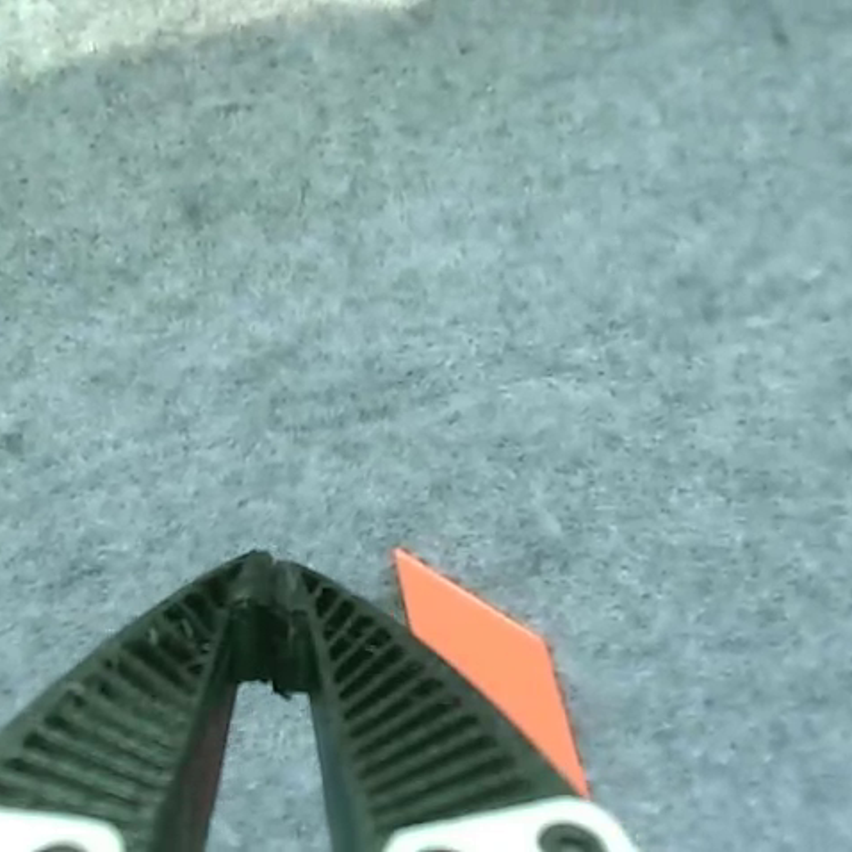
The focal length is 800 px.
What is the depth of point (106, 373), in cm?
18.8
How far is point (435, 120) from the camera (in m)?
0.201
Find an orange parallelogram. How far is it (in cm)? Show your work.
Pixel: (499, 656)
Opposite edges: (394, 554), (569, 724)
Size in the image = sqrt((569 - 394)^2 + (724 - 554)^2) = 244 px
Actual size: about 4.6 cm
Distance from the camera = focal length * actual size / size in the image = 800 * 4.6 / 244 = 15.1 cm
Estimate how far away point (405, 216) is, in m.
0.194
